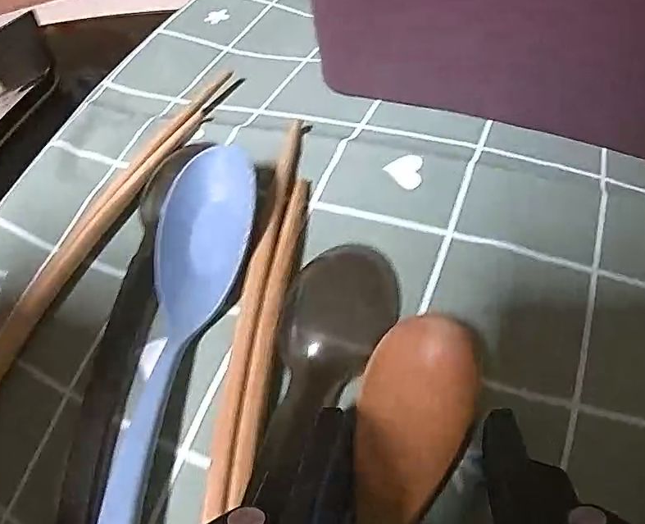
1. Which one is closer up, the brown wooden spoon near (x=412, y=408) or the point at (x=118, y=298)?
the brown wooden spoon near (x=412, y=408)
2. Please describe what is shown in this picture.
Several spoons and wooden chopsticks lie on a grey-green cloth with a white grid pattern, with a plain dark purple object behind them and parts of a black gripper at the lower edge.
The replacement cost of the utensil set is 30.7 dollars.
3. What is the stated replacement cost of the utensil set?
The stated replacement cost is 30.7 dollars.
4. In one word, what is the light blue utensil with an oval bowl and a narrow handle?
Spoon
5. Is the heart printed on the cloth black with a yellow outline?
No, the heart printed on the cloth is white.
